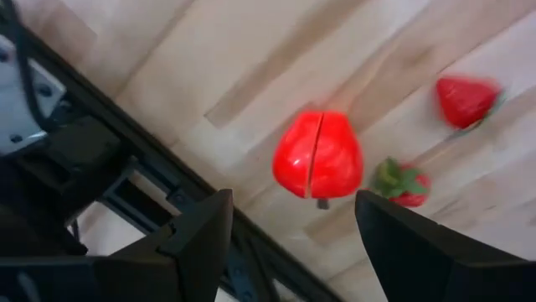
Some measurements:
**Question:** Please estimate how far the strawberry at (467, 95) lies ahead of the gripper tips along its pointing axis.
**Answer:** 7.6 cm

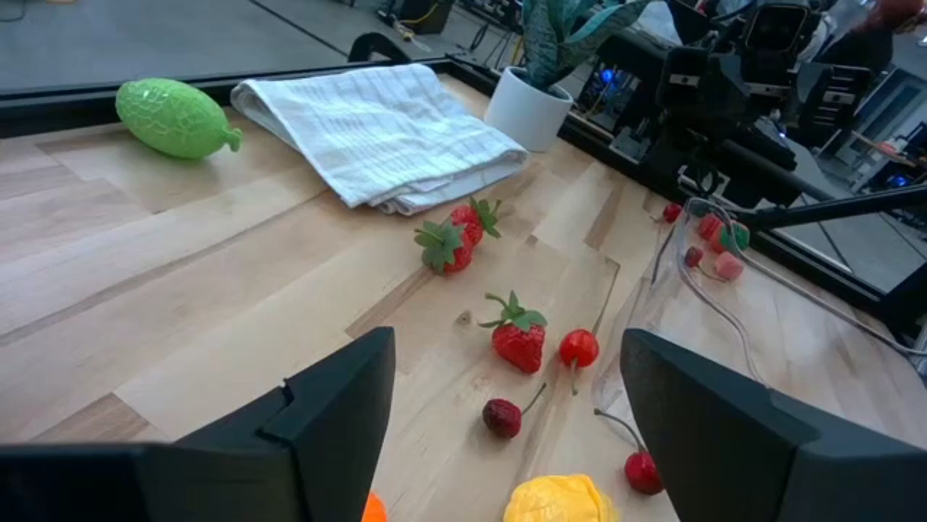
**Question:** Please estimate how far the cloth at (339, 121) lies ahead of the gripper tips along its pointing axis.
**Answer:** 31.7 cm

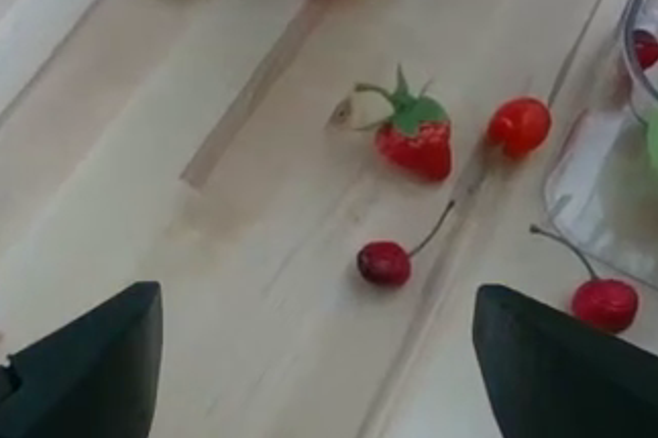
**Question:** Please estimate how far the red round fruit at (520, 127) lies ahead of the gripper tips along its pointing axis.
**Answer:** 18.2 cm

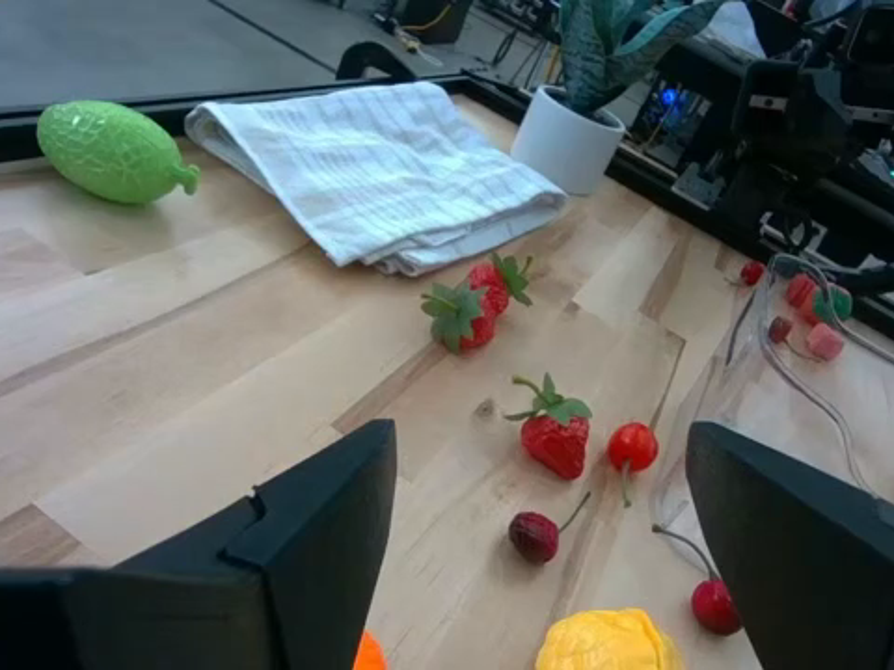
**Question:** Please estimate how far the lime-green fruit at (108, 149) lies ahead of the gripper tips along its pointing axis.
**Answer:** 20.6 cm

